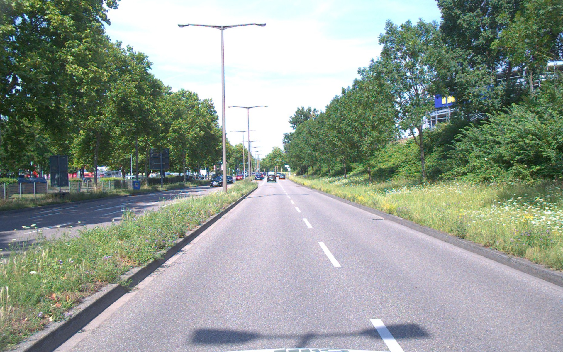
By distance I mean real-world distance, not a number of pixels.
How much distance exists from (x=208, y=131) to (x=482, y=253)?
72.0 m

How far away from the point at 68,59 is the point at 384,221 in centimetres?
1776

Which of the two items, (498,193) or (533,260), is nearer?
(533,260)

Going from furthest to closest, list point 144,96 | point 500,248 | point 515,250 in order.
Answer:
1. point 144,96
2. point 500,248
3. point 515,250

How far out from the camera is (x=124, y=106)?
4171 centimetres

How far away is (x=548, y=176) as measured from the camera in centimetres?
1855

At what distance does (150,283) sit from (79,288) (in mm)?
1374

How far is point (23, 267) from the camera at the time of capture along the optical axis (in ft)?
18.9

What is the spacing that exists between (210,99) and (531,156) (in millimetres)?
65430

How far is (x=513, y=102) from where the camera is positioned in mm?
28722

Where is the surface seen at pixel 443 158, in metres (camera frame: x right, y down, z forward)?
(12.01, -1.09, 36.07)

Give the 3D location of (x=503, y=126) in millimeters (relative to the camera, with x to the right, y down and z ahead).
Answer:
(11243, -2297, 24538)

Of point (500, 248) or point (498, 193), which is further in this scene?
point (498, 193)

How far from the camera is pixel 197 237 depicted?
11.4 meters

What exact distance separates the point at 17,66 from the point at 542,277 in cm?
2309

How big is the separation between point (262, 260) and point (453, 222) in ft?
18.3

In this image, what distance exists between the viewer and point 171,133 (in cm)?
5350

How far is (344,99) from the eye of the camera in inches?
1555

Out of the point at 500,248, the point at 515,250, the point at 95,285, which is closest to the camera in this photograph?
the point at 95,285

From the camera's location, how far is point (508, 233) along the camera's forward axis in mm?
9442

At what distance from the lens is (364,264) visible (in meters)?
8.11

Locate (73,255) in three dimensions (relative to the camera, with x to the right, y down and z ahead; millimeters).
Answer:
(-3051, 1127, 6800)
